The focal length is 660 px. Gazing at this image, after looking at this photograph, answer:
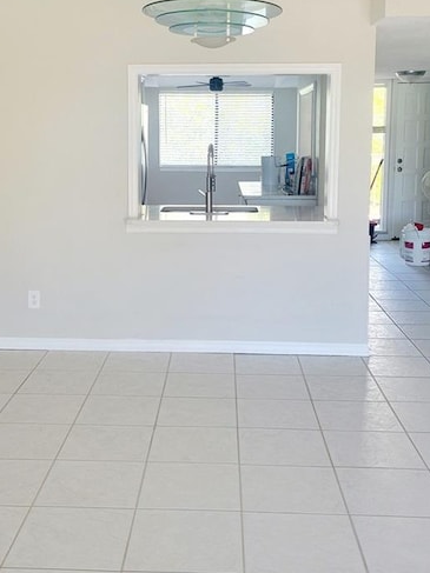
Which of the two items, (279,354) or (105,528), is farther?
(279,354)

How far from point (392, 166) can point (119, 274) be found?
5.33 m

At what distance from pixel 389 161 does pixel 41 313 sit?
18.5 feet

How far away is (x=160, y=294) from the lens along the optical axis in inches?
165

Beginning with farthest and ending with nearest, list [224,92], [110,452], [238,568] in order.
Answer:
[224,92] > [110,452] > [238,568]

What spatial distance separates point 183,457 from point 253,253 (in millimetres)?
1578

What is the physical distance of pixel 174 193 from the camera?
8.18 metres

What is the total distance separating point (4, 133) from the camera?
12.9 ft

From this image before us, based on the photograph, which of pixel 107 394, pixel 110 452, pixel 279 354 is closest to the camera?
pixel 110 452

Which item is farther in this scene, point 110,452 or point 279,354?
point 279,354

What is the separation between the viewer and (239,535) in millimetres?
2379

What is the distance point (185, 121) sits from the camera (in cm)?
799

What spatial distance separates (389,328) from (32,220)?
8.63 ft

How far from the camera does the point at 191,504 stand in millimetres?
2568

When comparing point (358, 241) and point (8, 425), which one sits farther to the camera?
point (358, 241)

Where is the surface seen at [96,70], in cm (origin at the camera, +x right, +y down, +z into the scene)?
(-72, -132, 387)

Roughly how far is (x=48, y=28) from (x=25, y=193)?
3.34ft

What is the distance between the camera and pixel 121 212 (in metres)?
4.07

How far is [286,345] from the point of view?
4.24 meters

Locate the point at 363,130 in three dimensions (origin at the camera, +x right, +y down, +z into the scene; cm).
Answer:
(90, -95, 394)

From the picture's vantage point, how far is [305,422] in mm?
3285

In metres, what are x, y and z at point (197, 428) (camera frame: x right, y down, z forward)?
(-0.09, 0.67, 3.20)

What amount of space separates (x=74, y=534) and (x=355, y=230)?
8.21 ft
